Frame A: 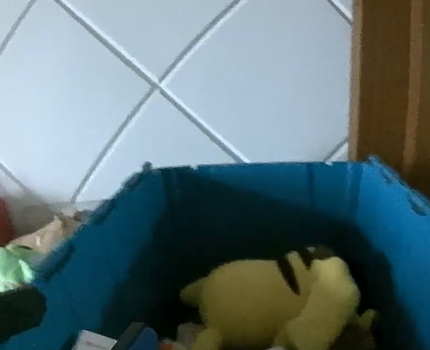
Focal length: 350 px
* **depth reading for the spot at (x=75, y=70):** 78 cm
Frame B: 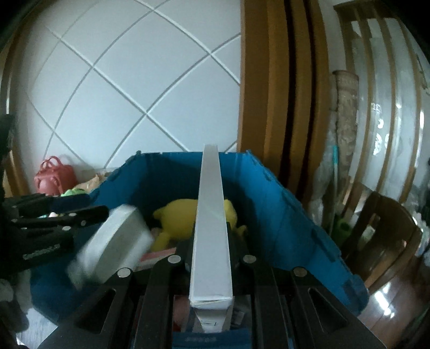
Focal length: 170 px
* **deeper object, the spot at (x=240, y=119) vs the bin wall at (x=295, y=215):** the spot at (x=240, y=119)
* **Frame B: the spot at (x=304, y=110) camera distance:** 64 cm
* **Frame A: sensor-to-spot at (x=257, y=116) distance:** 80 cm
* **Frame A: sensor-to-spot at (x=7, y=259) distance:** 57 cm
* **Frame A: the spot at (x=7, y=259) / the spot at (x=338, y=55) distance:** 82 cm
